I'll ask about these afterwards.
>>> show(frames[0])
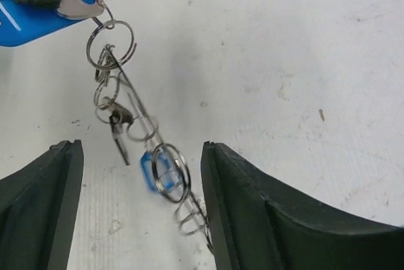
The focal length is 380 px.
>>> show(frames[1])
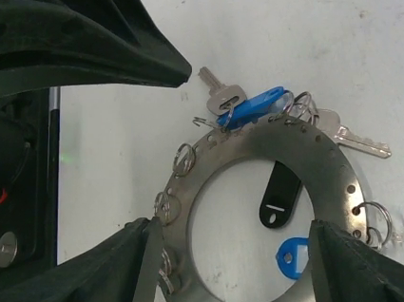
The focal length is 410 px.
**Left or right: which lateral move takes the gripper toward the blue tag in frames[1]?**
Right.

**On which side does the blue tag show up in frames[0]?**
Left.

